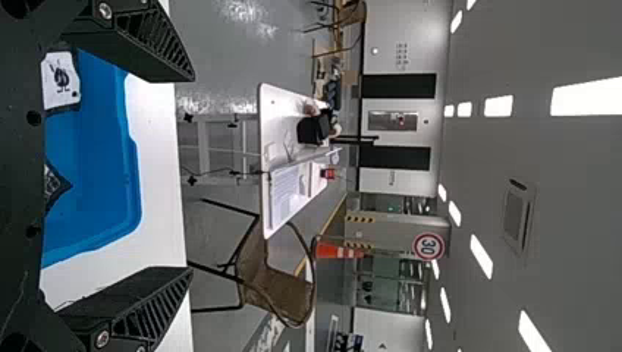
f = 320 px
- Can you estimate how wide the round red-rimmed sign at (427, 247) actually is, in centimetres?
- 45.4 cm
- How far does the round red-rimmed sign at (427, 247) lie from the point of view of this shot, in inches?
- 188.8 in
